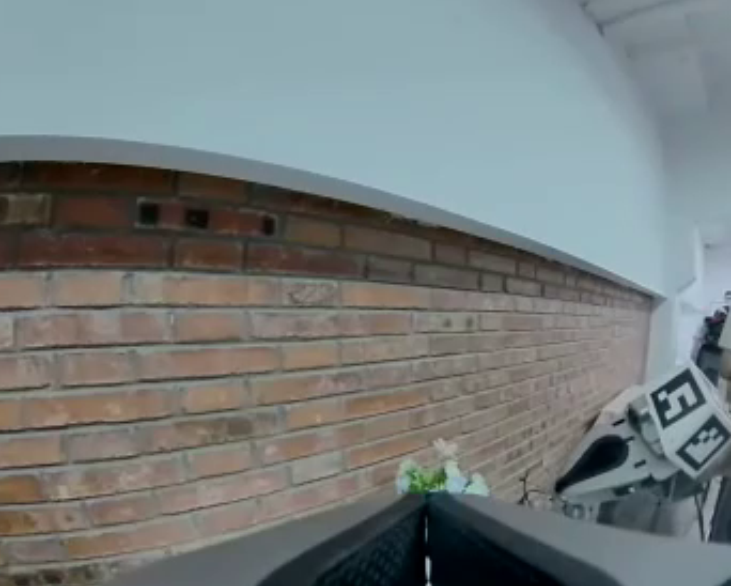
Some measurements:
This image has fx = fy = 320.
So how far away from us is pixel (618, 112) in this picture (millimetres)?
Answer:
1286
Given pixel (672, 193) and pixel (447, 208), return the one closer to the camera.
Answer:
pixel (447, 208)
Tell me the distance from the viewpoint to pixel (266, 261). (Unit: millimetres)
Answer:
567
depth of pixel (370, 330)
(Unit: millimetres)
Answer:
677
